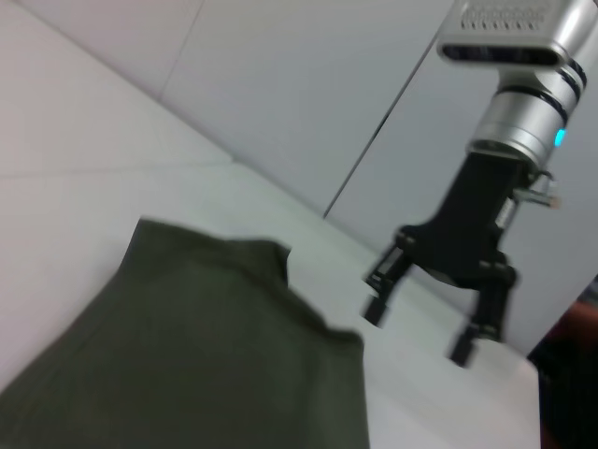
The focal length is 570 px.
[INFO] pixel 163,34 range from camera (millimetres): 1030
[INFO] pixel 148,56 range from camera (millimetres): 1052
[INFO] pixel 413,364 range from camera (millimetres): 652
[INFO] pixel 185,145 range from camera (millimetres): 914
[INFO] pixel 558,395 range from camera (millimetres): 1224
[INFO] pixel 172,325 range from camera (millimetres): 475
